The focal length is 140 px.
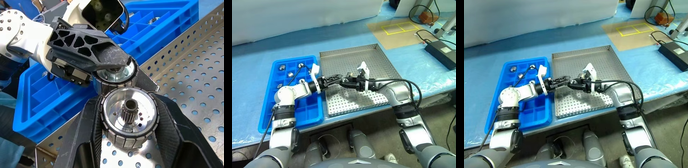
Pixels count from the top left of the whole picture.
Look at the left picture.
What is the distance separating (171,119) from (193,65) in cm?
17.8

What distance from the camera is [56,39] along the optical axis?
10.0cm

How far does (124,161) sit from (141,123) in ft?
0.309

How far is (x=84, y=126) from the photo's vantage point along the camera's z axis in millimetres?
67

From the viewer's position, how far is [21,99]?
253mm

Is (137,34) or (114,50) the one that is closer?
(114,50)

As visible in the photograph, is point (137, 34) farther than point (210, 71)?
Yes

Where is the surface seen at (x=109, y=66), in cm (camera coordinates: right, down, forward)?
(-0.1, -1.1, 8.1)

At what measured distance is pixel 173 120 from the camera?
0.221ft

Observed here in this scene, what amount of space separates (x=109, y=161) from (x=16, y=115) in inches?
6.72

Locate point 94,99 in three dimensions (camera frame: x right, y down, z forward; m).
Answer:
(-0.011, 0.010, 0.094)

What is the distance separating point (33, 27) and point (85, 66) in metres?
0.137

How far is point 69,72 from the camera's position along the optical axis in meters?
0.137

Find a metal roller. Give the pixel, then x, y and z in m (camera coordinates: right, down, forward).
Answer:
[128, 117], at (0.010, 0.018, 0.079)

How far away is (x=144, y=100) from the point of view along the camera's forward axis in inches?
3.53

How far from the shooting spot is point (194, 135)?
6.1cm

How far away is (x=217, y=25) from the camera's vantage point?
246 millimetres

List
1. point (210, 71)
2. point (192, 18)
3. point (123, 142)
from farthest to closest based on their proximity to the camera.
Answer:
point (192, 18) > point (210, 71) > point (123, 142)
